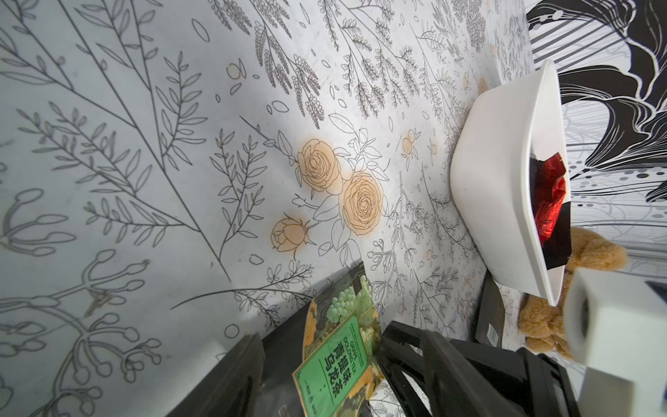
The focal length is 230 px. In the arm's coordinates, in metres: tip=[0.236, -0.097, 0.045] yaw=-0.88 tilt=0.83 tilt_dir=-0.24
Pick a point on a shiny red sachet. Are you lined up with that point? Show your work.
Shiny red sachet: pixel (550, 181)
Spot straight below the gripper: (297, 317)
Gap right in the image ~ 0.295 m
Gap up in the image ~ 0.079 m
Image right, in the arm's axes = (cos(yaw), sin(yaw)) = (cos(-0.88), sin(-0.88)) = (0.637, -0.771)
Image up, in the arm's axes = (-sin(yaw), cos(yaw)) = (0.771, 0.637)
Move = gap right * image right + gap up * image up = 0.295 * (0.637, -0.771) + 0.079 * (0.771, 0.637) = (0.249, -0.177) m
New position = tip + move = (0.236, -0.097) + (0.249, -0.177) = (0.485, -0.274) m
Distance to move = sqrt(0.249**2 + (-0.177)**2) = 0.305 m
Lined up (within 0.02 m)? 0.305 >= 0.02, so no
